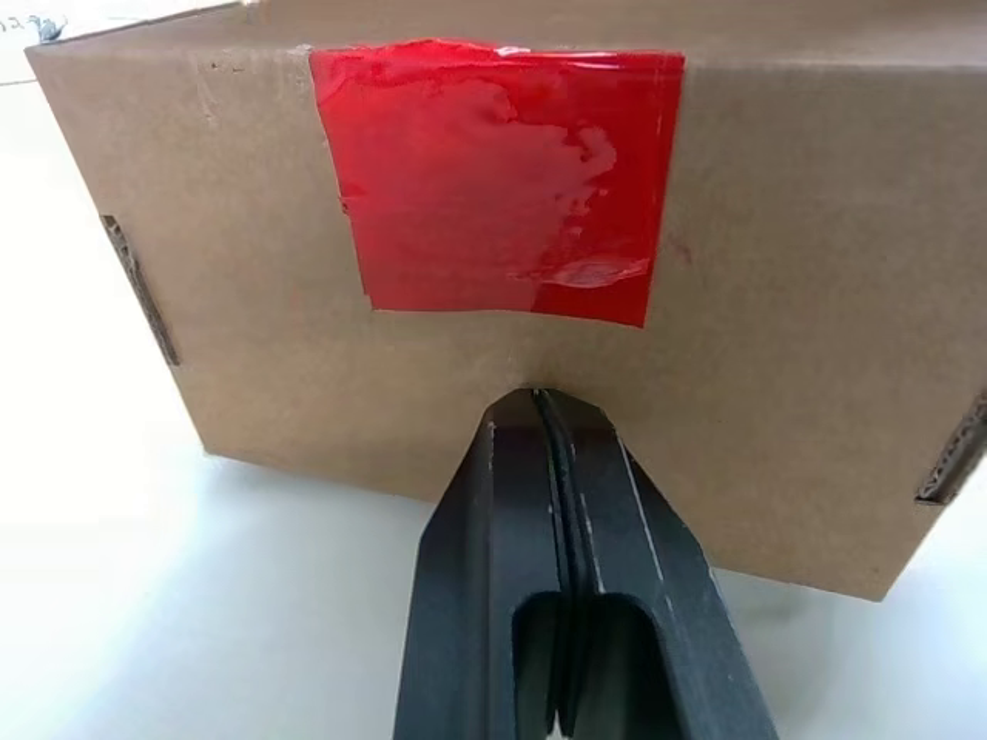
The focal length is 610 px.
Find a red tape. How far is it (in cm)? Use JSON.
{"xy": [501, 173], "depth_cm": 7.2}
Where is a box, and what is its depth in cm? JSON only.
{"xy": [793, 392], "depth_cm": 8.3}
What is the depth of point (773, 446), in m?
0.09
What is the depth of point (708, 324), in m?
0.08
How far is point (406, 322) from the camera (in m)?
0.09
